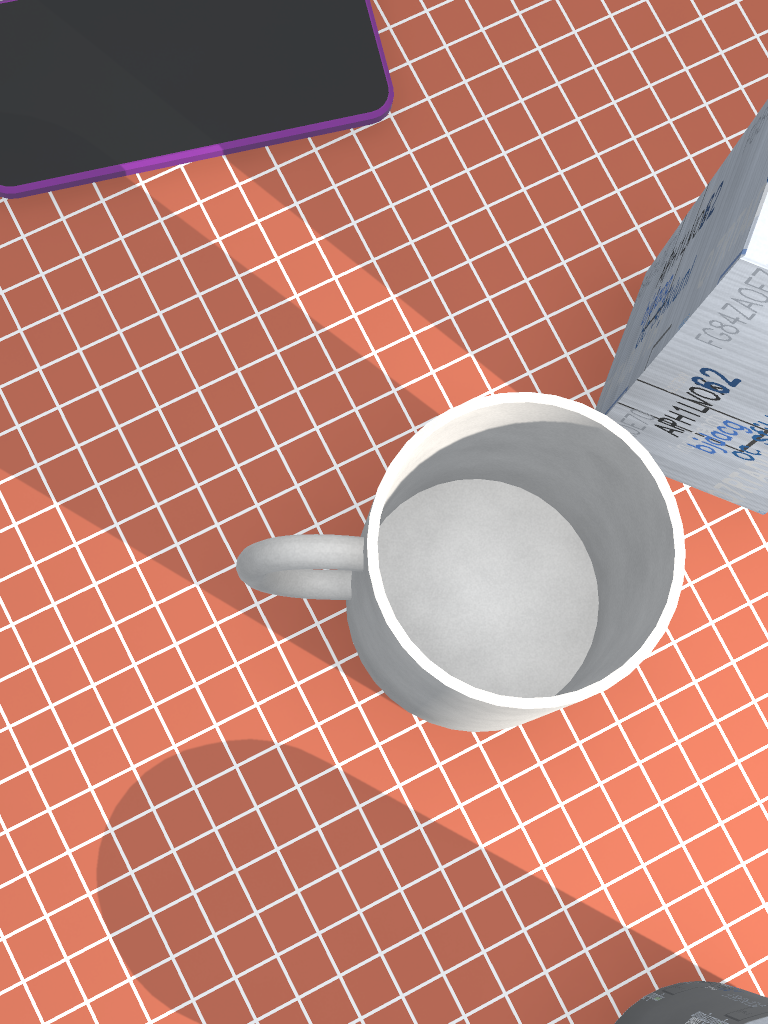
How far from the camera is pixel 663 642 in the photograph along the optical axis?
23.12 inches

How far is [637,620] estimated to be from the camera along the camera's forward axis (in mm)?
510

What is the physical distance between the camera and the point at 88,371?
0.590 meters

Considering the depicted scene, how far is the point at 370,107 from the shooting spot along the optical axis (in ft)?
1.989

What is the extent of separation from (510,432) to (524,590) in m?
0.082

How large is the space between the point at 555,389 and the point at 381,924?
193 millimetres

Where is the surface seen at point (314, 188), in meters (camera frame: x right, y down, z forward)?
(-0.025, -0.115, 0.608)

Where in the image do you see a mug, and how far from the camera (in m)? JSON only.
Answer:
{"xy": [499, 563], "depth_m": 0.584}

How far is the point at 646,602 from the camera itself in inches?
19.89

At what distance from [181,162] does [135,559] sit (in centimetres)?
14.2

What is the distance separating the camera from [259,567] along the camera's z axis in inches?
19.58

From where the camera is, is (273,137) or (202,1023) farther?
(273,137)

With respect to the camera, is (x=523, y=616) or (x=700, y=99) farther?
(x=700, y=99)

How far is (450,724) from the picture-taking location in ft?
1.837

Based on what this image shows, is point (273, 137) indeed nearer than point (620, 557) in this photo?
No

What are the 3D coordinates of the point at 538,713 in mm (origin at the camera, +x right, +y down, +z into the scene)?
(45, 58, 491)

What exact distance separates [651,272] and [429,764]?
0.186m

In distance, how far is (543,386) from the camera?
1.971 ft
